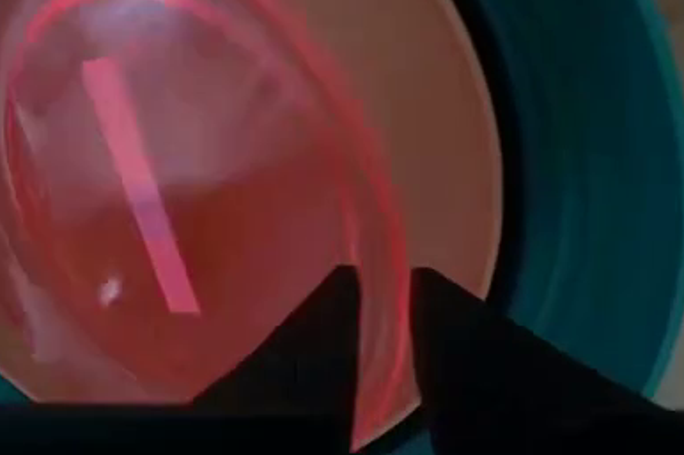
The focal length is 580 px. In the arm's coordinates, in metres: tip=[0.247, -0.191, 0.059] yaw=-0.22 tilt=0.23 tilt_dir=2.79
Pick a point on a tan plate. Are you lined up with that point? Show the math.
Tan plate: pixel (458, 103)
Going straight down, the gripper lands at: (410, 237)
Gap right in the picture ≈ 0.009 m
Gap up in the picture ≈ 0.032 m
Picture right, in the arm's axes = (cos(yaw), sin(yaw)) = (cos(-0.22), sin(-0.22)) = (0.976, -0.218)
Picture up, in the arm's axes = (-sin(yaw), cos(yaw)) = (0.218, 0.976)
Move = gap right * picture right + gap up * picture up = 0.009 * (0.976, -0.218) + 0.032 * (0.218, 0.976) = (0.016, 0.029) m
Goal = tip + move = (0.247, -0.191) + (0.016, 0.029) = (0.263, -0.162) m
Distance to move = sqrt(0.016^2 + 0.029^2) = 0.033 m
Lined up (within 0.02 m)? 0.033 >= 0.02, so no
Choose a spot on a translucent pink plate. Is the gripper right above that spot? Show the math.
Translucent pink plate: pixel (160, 176)
Going straight down, the gripper lands at: (410, 237)
Gap right in the picture ≈ -0.071 m
Gap up in the picture ≈ 0.008 m
Picture right, in the arm's axes = (cos(yaw), sin(yaw)) = (cos(-0.22), sin(-0.22)) = (0.976, -0.218)
Picture up, in the arm's axes = (-sin(yaw), cos(yaw)) = (0.218, 0.976)
Move = gap right * picture right + gap up * picture up = -0.071 * (0.976, -0.218) + 0.008 * (0.218, 0.976) = (-0.068, 0.023) m
Goal = tip + move = (0.247, -0.191) + (-0.068, 0.023) = (0.179, -0.168) m
Distance to move = sqrt((-0.068)^2 + 0.023^2) = 0.072 m
Lined up (within 0.02 m)? 0.072 >= 0.02, so no
